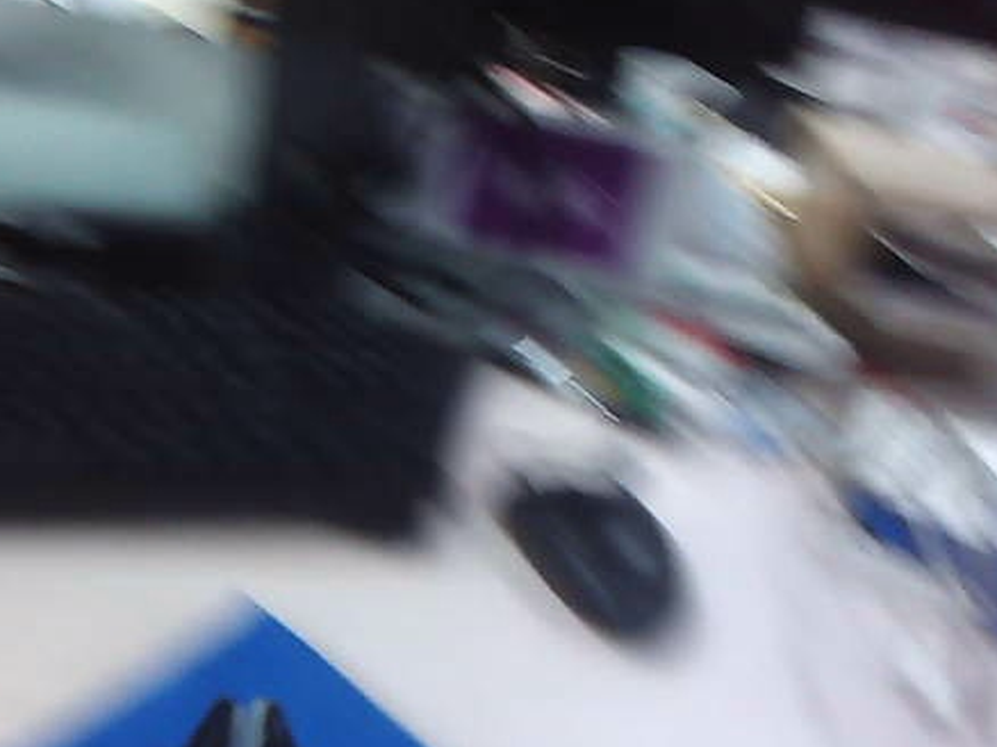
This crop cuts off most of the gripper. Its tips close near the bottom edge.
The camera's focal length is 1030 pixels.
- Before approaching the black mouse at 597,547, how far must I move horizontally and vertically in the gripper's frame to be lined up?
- 4.6 inches right, 9.3 inches down
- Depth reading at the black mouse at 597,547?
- 18.0 inches
